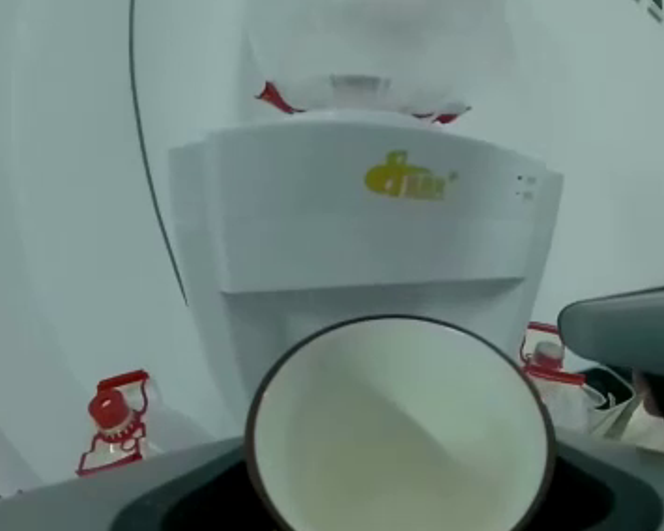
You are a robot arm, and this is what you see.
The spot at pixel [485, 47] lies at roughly 20.0 cm from the camera.
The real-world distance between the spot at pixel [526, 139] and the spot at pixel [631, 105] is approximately 41.0 cm.
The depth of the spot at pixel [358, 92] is 22.3 cm.
